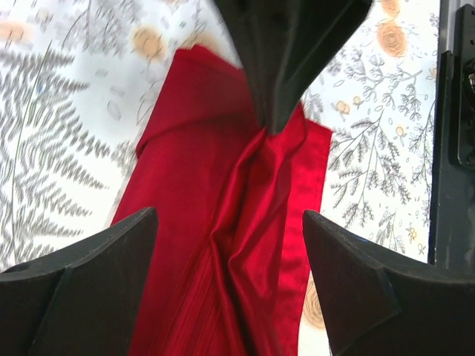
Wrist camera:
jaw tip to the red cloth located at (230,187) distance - 4.8 cm.
